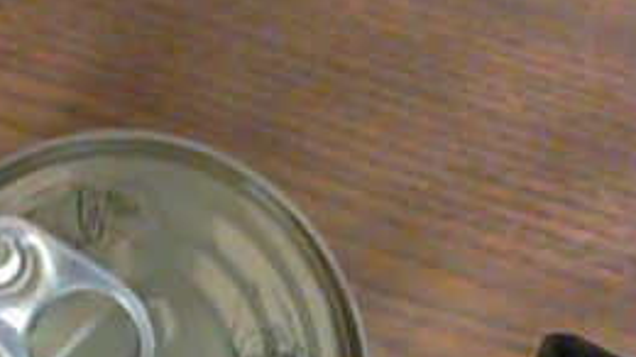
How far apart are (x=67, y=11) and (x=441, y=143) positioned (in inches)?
3.24

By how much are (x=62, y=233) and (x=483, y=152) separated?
0.09m

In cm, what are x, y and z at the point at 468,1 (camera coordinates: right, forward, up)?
(3.1, 17.8, 3.8)

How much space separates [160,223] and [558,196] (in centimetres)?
9.0

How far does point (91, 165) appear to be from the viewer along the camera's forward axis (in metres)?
0.12

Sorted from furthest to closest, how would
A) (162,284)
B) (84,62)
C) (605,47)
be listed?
(605,47)
(84,62)
(162,284)

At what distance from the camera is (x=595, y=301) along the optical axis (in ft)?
0.58

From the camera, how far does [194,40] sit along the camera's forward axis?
0.16m

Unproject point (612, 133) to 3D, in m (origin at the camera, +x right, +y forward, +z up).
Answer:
(0.059, 0.181, 0.010)

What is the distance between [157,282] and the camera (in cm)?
12.4

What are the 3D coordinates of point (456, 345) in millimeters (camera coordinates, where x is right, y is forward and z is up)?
(26, 169, -32)

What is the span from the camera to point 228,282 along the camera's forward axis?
0.13 m

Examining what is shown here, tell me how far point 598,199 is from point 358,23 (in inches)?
2.37

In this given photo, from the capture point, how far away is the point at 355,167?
168 mm

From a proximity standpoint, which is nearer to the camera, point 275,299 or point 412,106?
point 275,299

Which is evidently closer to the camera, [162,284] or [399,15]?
[162,284]

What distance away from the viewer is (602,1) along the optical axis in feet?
0.60

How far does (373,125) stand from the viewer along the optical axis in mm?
170

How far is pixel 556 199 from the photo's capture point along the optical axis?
17.7 cm

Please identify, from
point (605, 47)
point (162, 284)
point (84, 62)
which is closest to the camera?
point (162, 284)

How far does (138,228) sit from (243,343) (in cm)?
2.4
